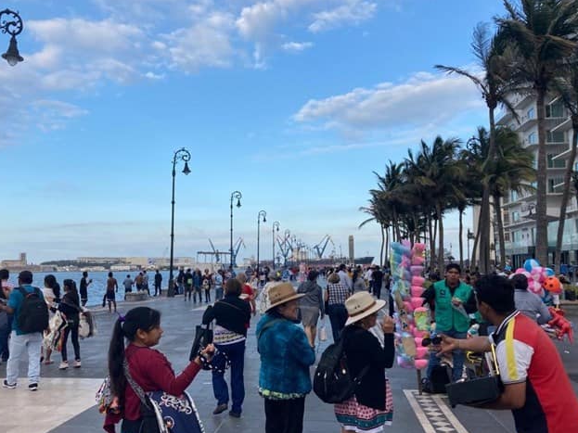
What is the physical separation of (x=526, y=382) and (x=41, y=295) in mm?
7557

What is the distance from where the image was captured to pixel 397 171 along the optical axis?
5493cm

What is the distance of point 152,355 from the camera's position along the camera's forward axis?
301cm

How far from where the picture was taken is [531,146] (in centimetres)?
6275

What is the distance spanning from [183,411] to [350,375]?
4.60ft

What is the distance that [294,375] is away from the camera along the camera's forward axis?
449 cm

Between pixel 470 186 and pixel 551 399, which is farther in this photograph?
pixel 470 186

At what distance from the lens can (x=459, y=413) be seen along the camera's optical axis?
669cm

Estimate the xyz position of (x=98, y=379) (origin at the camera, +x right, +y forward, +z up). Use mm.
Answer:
(-3141, 8839, -2699)

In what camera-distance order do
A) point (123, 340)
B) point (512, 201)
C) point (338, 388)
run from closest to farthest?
point (123, 340) → point (338, 388) → point (512, 201)

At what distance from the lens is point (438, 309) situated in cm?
749

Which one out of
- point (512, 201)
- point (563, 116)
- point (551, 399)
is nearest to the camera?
point (551, 399)

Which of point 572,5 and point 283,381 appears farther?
point 572,5

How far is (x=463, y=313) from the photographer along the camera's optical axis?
738 cm

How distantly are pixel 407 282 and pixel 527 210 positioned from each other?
203 feet

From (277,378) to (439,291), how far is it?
3.79m

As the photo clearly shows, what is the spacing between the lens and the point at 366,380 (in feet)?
12.9

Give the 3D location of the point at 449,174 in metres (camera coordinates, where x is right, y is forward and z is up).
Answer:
(11.61, 38.76, 3.01)

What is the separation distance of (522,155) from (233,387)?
33.0m

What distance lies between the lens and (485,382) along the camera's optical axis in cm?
268

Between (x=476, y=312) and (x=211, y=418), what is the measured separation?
159 inches

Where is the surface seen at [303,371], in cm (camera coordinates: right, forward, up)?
(13, 453, -132)

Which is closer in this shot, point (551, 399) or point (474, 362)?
point (551, 399)
